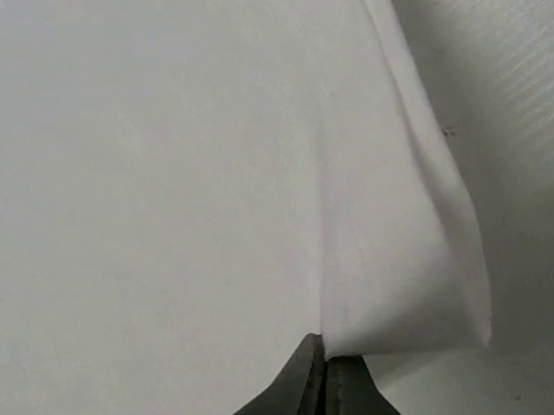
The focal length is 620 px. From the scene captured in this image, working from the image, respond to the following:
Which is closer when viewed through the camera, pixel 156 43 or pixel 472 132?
pixel 472 132

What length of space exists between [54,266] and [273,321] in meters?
0.081

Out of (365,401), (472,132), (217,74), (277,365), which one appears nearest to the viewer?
(365,401)

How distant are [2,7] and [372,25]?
109 mm

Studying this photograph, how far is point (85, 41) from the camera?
187 mm

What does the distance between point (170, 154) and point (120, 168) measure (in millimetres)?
19

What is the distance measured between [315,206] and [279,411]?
89mm

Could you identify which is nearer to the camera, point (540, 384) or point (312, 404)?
point (312, 404)

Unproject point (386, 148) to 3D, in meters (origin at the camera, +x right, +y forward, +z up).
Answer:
(0.029, 0.161, 0.015)

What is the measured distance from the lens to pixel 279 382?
10.9 cm

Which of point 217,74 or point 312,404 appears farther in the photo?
point 217,74

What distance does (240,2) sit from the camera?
0.544 feet

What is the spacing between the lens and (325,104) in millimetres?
165

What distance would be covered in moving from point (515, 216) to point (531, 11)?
0.050m

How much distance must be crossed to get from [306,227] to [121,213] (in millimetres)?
61

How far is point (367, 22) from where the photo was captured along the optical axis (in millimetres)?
154

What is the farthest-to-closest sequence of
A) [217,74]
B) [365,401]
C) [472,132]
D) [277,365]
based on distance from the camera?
[277,365], [217,74], [472,132], [365,401]

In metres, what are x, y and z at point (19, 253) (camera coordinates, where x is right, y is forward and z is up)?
(-0.088, 0.225, -0.017)

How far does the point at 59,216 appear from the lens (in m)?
0.213

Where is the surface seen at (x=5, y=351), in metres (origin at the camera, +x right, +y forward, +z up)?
(-0.104, 0.246, -0.056)

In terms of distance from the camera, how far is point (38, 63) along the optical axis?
196 millimetres

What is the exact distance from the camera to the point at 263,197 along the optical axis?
0.594 ft

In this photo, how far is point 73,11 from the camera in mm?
185
